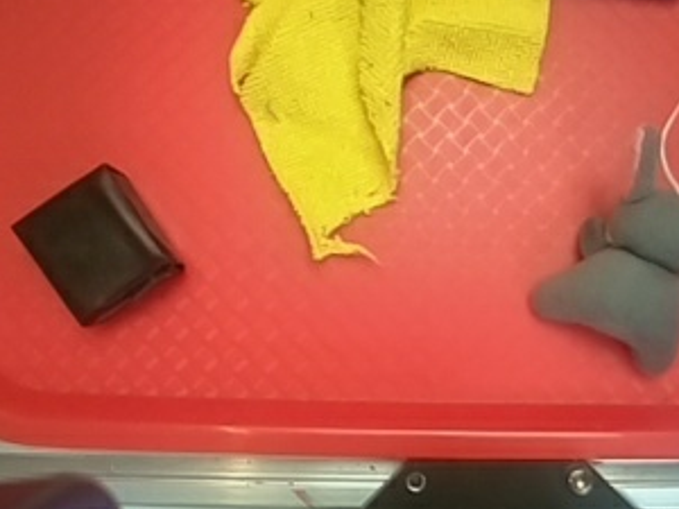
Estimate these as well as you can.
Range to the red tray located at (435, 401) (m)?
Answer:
0.286 metres
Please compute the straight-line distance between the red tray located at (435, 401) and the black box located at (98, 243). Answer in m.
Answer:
0.137 metres
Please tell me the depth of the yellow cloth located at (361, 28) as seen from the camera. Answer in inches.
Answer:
10.9 inches
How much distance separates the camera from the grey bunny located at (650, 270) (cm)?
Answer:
26.3 centimetres
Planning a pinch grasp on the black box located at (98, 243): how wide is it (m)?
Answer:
0.042 metres
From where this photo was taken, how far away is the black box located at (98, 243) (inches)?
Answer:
10.5 inches
